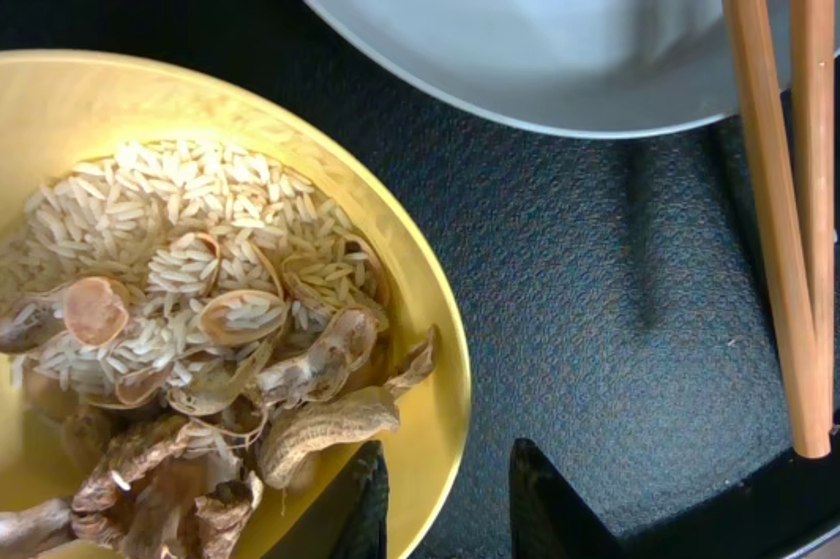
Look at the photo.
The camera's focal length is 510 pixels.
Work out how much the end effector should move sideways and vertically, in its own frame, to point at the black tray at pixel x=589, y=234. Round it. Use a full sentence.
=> Move the gripper 4 centimeters to the right and 2 centimeters up.
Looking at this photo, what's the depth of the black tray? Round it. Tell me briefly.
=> That's 15 centimeters.
